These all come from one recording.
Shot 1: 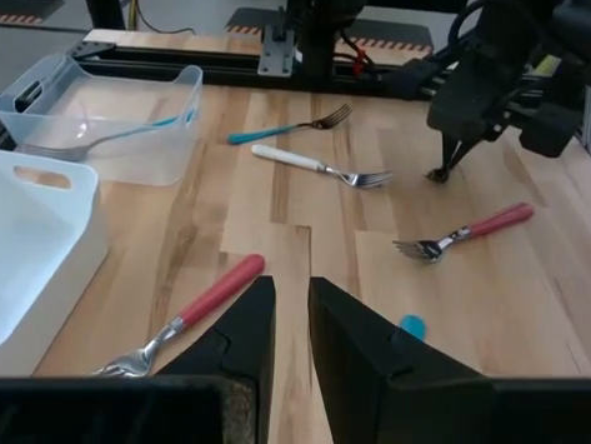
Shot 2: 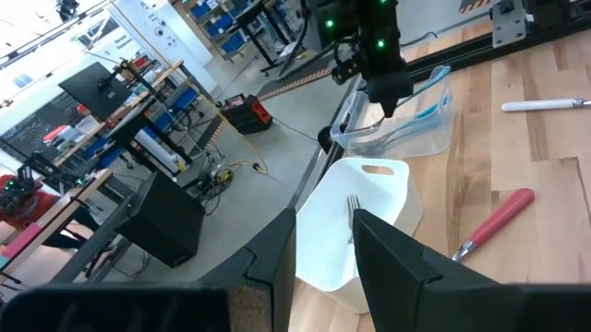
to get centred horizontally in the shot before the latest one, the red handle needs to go right.
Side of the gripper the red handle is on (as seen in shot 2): right
